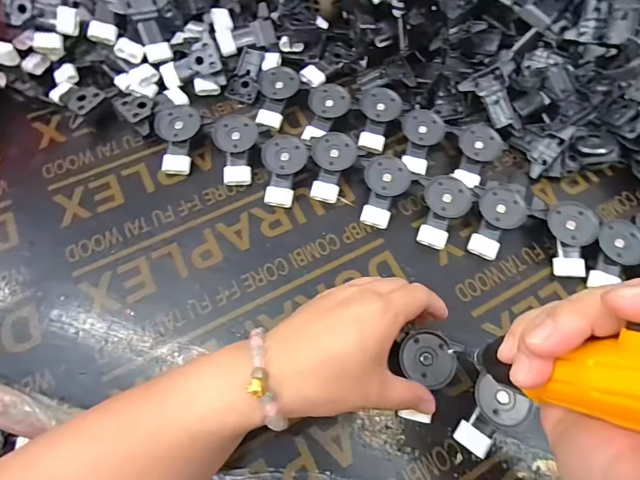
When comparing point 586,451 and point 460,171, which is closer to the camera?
point 586,451

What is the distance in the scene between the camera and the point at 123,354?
1.118 feet

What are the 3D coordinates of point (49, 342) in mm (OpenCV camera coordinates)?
(-221, 83, 339)

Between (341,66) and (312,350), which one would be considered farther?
(341,66)

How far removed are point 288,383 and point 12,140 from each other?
0.39m

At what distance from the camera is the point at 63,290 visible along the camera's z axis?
35.6 cm

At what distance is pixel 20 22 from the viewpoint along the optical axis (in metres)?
0.40

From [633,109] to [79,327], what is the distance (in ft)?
1.81

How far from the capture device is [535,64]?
1.374ft

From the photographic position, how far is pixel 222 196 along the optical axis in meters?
0.40

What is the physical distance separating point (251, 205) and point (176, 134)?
104 mm

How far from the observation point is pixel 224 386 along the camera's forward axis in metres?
0.25

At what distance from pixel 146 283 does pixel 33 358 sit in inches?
3.94

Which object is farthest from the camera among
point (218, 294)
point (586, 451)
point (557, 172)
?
point (557, 172)

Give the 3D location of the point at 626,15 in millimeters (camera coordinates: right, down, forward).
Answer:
(306, -224, 380)

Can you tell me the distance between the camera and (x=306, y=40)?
43.7 cm

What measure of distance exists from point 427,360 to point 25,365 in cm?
32.3

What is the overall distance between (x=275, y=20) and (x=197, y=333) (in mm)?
356

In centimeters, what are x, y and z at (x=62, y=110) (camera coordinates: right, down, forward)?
(-27.2, -13.8, 42.7)

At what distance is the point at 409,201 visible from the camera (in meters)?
0.40

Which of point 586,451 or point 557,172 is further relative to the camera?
point 557,172

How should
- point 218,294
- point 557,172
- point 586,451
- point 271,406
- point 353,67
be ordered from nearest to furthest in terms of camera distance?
point 586,451, point 271,406, point 218,294, point 557,172, point 353,67

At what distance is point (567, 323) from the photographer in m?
0.16
